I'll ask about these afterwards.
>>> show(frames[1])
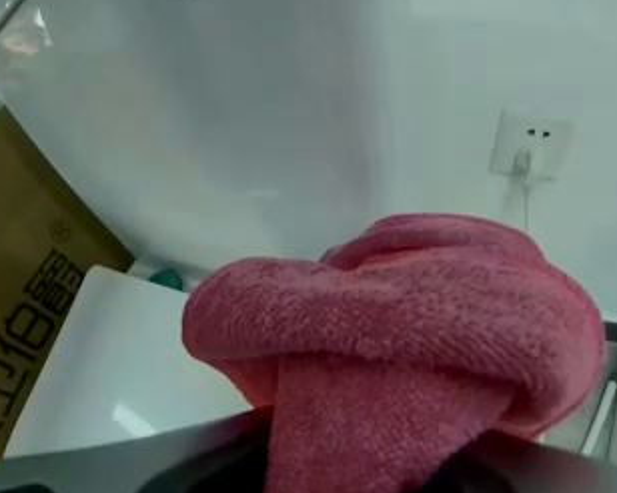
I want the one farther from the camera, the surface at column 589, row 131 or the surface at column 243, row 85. the surface at column 589, row 131
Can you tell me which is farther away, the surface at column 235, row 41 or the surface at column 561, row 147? the surface at column 561, row 147
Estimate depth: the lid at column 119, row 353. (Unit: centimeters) 27 cm
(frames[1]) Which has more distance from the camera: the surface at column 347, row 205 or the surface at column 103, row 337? the surface at column 103, row 337
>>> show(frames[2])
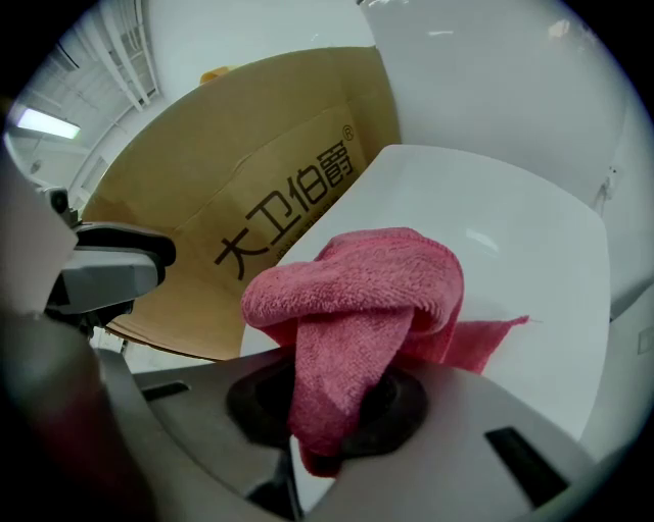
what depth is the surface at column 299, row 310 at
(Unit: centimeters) 7 cm
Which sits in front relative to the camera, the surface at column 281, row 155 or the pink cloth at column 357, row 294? the pink cloth at column 357, row 294
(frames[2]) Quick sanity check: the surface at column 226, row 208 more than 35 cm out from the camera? no
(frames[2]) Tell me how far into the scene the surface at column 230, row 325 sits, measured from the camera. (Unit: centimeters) 29 cm
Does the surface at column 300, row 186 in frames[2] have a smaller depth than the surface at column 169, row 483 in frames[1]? no
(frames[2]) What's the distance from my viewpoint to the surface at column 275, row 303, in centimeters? 8 cm
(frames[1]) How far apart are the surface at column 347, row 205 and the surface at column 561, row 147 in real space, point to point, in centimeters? 30 cm
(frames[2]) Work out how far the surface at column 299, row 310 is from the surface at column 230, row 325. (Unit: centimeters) 32 cm
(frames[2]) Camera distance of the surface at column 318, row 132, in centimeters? 24 cm
